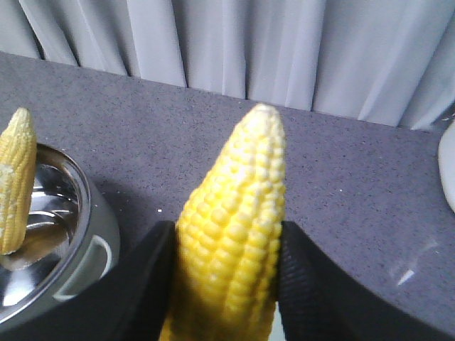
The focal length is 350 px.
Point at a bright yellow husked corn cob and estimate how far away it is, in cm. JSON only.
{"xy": [223, 296], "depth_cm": 10.4}
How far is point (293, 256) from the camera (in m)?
0.095
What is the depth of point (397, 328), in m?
0.061
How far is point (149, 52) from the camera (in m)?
0.661
